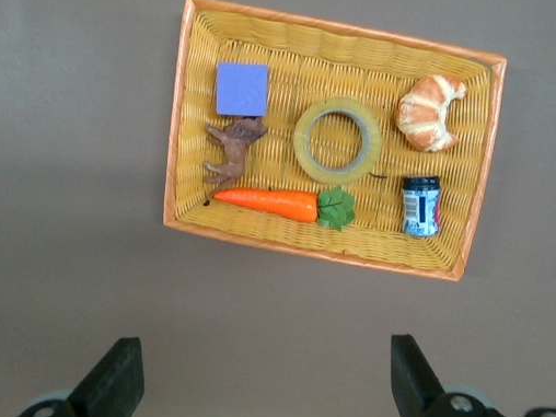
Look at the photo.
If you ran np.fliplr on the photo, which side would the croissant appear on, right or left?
Left
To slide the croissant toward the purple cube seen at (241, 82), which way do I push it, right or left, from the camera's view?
Left
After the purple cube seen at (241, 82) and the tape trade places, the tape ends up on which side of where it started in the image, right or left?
Left
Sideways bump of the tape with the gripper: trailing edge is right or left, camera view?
Left
